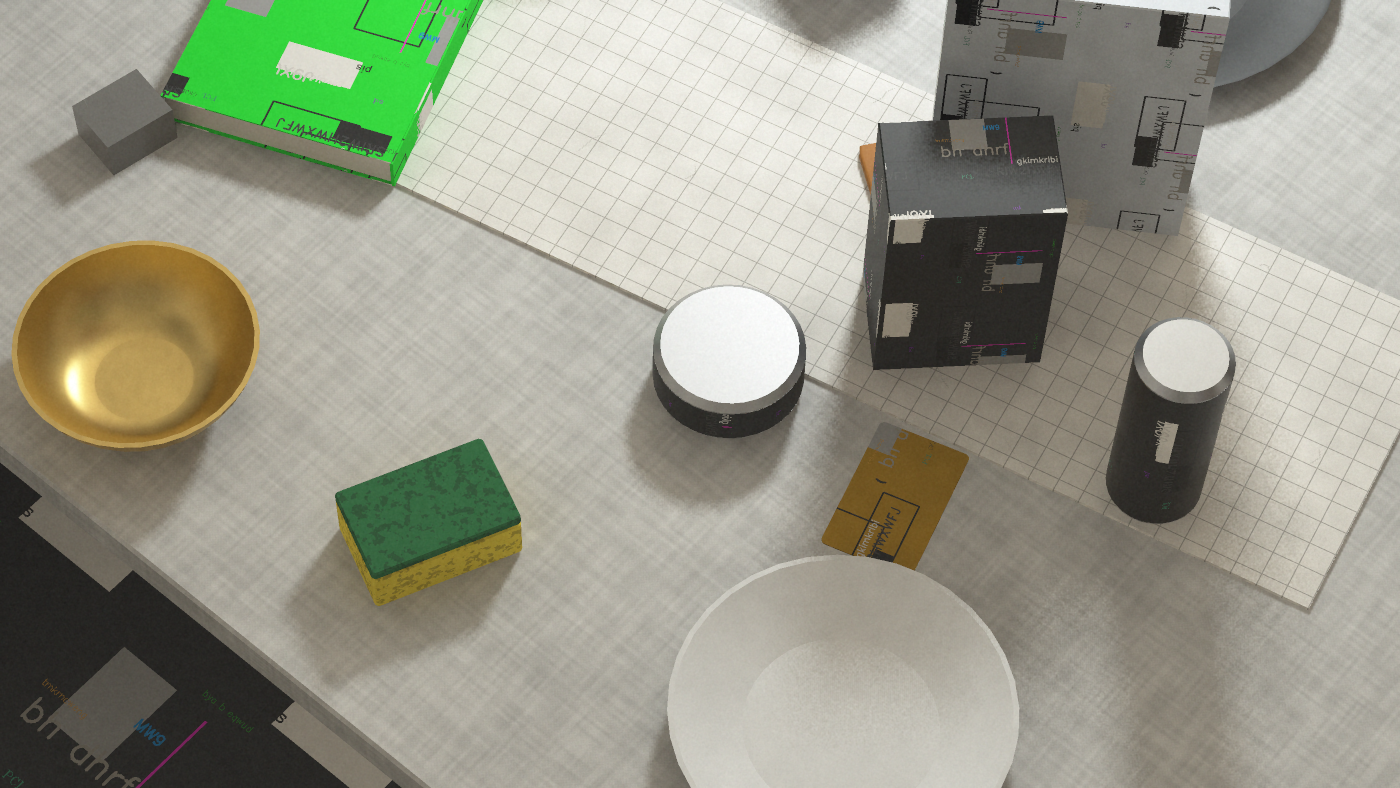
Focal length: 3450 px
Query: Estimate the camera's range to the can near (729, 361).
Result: 1.90 meters
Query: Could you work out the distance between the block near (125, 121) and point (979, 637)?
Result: 0.58 meters
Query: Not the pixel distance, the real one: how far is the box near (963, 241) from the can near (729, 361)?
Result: 0.15 meters
